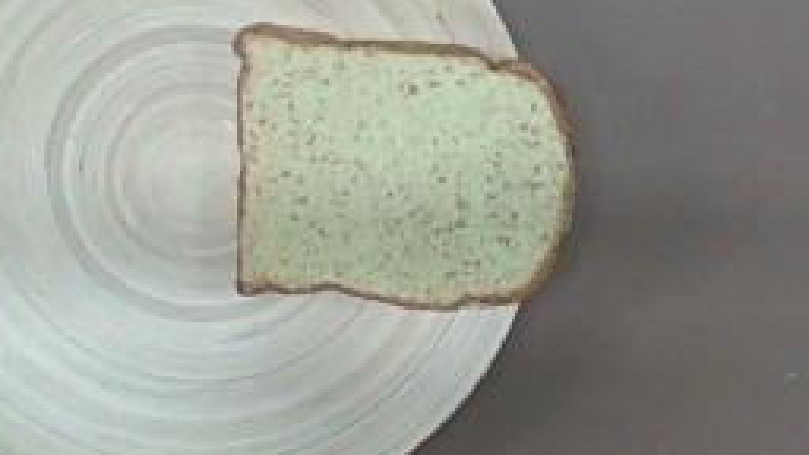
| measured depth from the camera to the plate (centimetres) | 53.4 |
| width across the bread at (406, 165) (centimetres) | 14.2 |
